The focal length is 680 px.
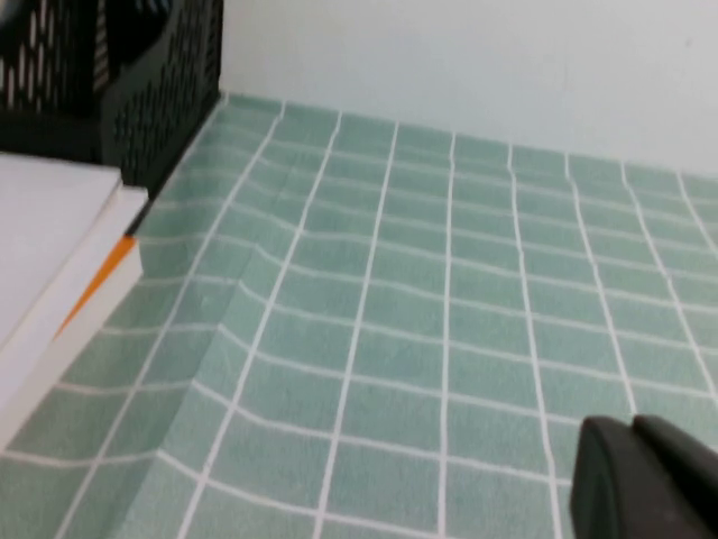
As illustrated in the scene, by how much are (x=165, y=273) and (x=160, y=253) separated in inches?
0.89

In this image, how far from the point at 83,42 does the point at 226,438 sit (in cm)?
34.6

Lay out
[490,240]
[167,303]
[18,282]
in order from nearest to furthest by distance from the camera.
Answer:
1. [18,282]
2. [167,303]
3. [490,240]

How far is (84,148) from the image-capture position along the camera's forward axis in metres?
0.326

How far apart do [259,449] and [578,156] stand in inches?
17.42

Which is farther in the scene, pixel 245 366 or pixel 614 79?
pixel 614 79

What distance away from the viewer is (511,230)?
48.9 centimetres

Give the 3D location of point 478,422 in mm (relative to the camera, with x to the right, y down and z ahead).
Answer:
(62, 70, 329)

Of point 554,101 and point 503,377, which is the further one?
point 554,101

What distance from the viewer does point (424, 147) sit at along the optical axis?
22.58 inches

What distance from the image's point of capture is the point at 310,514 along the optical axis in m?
0.271

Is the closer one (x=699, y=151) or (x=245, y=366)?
(x=245, y=366)

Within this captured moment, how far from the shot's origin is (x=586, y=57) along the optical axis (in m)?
0.561

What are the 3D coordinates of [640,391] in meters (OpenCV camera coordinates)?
(0.156, 0.061, 0.368)

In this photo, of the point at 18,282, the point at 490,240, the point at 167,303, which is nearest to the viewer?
the point at 18,282

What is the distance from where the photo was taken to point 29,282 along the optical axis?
0.867 feet

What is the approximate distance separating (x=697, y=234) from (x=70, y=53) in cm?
48.2

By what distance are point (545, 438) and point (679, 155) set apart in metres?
0.392

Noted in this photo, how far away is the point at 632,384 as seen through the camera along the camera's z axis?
0.372 metres

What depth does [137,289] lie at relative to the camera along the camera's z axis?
0.363 metres

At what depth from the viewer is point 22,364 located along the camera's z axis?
232 mm

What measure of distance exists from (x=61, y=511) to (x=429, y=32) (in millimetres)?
452

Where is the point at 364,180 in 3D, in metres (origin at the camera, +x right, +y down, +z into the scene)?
(0.010, -0.074, 0.512)
